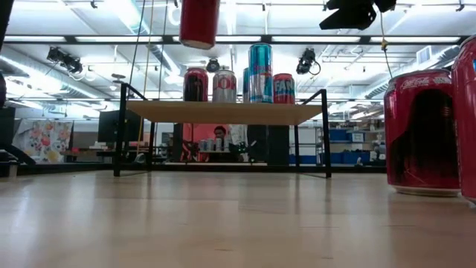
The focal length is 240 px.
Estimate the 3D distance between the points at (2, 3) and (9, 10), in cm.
1.3
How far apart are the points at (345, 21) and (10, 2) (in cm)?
56.1
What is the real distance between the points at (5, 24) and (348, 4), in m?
0.54
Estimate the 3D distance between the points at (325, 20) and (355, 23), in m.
0.05
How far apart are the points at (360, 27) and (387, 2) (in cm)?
5.6
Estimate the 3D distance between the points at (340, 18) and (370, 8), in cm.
6.0
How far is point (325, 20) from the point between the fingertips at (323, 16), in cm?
3.7
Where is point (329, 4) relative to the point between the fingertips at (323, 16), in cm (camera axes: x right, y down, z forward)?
-0.6, 0.1, -3.8
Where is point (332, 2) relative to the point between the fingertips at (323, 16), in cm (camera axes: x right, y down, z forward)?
-0.2, 0.0, -4.1
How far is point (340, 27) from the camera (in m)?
0.42
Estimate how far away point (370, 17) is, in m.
0.43
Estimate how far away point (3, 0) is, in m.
0.39
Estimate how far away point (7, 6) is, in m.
0.40
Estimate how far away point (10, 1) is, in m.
0.40
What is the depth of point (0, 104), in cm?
40.3
